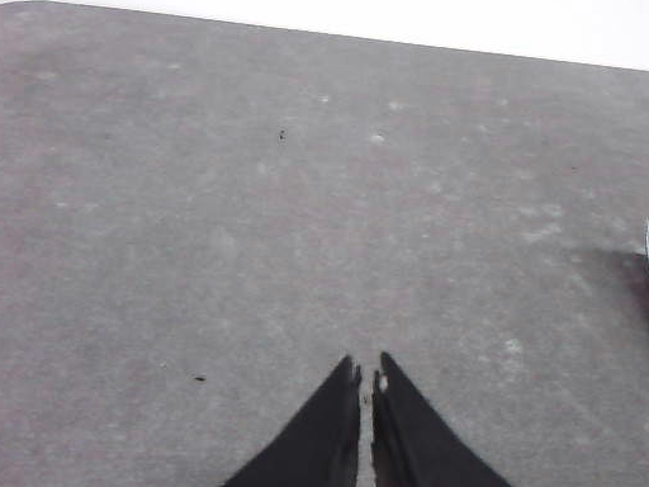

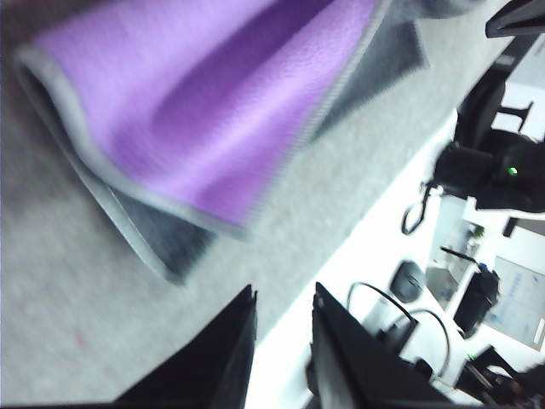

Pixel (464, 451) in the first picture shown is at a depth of 87 millimetres.
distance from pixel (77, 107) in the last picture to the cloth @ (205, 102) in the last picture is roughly 50 millimetres
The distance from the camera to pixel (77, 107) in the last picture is 106 millimetres.
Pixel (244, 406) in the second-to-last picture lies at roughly 250 millimetres from the camera.
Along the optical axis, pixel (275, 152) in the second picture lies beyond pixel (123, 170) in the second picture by 49 millimetres.
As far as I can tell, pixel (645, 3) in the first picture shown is 661 millimetres from the camera.
